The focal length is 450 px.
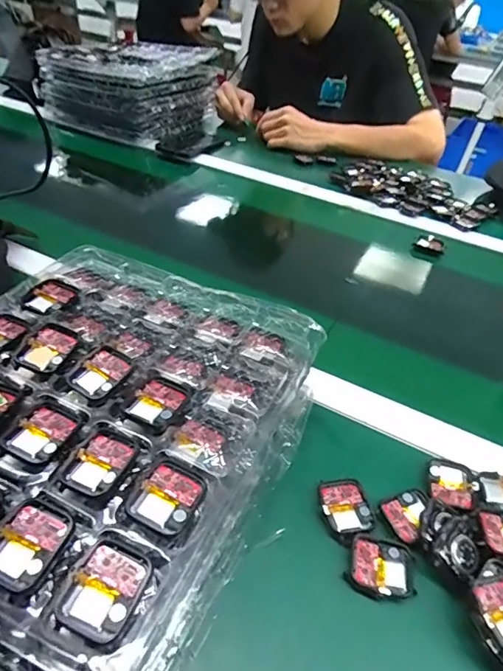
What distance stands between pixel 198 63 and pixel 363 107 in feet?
1.403

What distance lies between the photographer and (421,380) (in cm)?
47.6

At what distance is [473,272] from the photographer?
697 millimetres

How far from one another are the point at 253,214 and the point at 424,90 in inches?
19.04

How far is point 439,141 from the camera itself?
102.2 cm

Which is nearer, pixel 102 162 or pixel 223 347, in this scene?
pixel 223 347

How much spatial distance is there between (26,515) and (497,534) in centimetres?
31.7

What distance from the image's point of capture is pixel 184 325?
39.3 centimetres

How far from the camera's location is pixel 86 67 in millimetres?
838

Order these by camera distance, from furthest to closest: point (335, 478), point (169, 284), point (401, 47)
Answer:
point (401, 47)
point (169, 284)
point (335, 478)

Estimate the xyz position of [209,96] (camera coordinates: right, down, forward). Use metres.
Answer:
(-0.095, -0.544, 1.023)

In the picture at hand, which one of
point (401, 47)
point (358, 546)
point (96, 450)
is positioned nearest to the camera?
point (96, 450)

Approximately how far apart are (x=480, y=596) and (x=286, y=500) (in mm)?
138

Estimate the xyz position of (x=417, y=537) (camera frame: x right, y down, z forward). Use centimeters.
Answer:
(12.1, 14.8, 32.8)

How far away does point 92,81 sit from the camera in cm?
82.1

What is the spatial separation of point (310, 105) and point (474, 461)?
3.649ft

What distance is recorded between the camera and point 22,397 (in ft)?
1.031

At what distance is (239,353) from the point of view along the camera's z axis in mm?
370

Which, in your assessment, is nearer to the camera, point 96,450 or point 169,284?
point 96,450

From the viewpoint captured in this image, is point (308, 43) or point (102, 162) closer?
point (102, 162)

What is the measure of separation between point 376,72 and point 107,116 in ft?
2.101

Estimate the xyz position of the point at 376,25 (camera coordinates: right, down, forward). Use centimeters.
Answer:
(28.4, -70.6, 102.3)

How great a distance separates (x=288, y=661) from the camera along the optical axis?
281 mm
